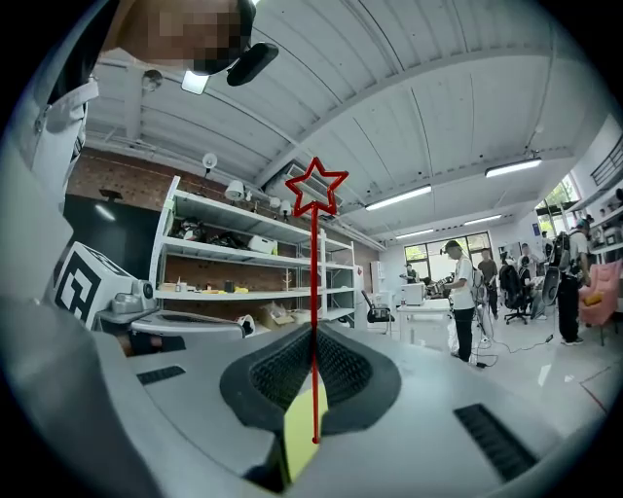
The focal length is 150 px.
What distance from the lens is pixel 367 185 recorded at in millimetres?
2810

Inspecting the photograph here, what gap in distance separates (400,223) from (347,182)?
292.8 centimetres

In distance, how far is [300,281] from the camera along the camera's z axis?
111.20 inches

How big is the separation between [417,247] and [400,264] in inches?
40.76

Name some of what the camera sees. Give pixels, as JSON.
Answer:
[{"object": "stick", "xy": [314, 293]}]

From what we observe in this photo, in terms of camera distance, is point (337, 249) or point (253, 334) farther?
point (337, 249)

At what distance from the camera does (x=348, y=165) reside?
2305mm

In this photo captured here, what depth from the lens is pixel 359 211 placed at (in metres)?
3.940

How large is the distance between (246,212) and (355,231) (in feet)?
10.672

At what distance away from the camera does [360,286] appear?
132.89 inches

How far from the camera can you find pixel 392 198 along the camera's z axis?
2.536m

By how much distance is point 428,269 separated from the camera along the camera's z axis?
16.813 feet

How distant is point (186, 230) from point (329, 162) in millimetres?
2228

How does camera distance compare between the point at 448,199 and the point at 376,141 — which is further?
the point at 448,199

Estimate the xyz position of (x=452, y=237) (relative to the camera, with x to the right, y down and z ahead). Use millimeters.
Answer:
(5491, -482, 4633)

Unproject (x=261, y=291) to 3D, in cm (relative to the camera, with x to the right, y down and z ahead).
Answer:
(-86.9, 67.4, 226.4)

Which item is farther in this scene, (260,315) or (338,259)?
(338,259)

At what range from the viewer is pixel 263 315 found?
1.770m
